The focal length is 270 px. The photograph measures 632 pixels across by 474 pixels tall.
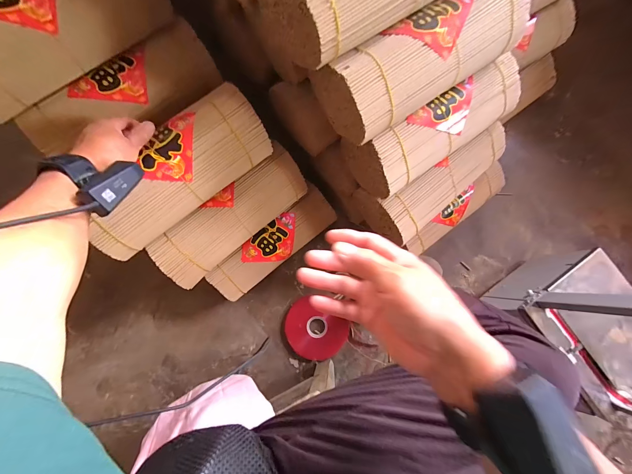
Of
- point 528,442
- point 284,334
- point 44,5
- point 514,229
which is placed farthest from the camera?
point 514,229

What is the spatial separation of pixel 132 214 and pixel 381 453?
44.4 cm

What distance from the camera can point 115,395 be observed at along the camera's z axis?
64.5 cm

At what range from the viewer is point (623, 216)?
835mm

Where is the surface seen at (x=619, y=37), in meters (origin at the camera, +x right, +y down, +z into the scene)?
(1.220, -0.800, 1.102)

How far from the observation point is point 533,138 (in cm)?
85.1

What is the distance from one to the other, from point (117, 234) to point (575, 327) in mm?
896

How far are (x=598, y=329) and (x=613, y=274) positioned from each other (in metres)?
0.12

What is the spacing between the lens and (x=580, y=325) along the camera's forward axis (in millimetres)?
582

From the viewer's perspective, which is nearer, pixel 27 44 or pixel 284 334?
pixel 27 44

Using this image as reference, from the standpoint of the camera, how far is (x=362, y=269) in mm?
202

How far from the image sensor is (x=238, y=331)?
2.224 ft

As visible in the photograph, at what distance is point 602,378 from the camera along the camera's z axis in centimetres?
55.3

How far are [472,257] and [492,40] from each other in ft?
1.66

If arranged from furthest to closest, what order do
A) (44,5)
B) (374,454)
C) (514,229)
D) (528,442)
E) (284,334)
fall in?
(514,229), (284,334), (44,5), (374,454), (528,442)

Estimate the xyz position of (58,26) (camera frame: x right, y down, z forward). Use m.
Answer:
(-0.366, -0.299, 0.390)

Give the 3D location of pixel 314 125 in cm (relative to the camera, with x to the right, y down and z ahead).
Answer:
(-0.2, -19.9, 48.7)

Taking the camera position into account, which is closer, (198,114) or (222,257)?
(198,114)

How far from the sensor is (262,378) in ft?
2.20

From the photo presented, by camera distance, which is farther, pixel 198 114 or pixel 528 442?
pixel 198 114

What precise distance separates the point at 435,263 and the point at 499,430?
60.6 cm

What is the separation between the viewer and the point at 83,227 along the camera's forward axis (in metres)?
0.28

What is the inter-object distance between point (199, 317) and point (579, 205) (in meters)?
1.08
